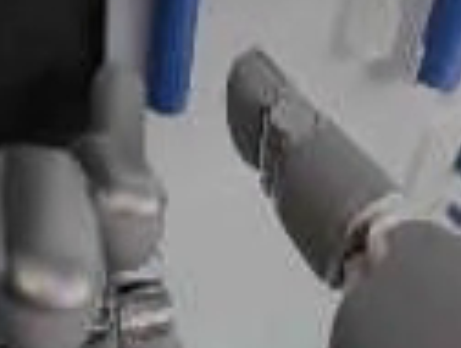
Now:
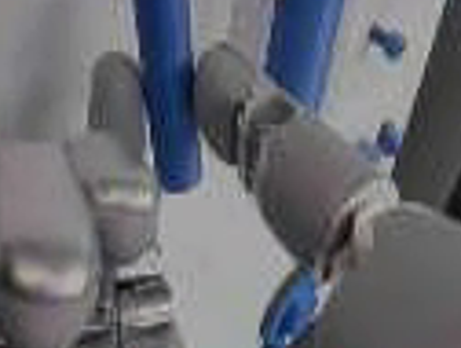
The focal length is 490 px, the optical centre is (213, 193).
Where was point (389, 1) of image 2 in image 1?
out of view
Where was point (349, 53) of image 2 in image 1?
out of view
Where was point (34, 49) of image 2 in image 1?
out of view
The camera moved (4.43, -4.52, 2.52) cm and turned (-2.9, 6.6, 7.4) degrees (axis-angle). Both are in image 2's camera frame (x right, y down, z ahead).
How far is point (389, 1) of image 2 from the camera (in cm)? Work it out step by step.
Match in image 1: out of view, so can't triangulate
Depth ≈ 26.5 cm
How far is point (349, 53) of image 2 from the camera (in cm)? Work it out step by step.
Match in image 1: out of view, so can't triangulate
Depth ≈ 25.6 cm
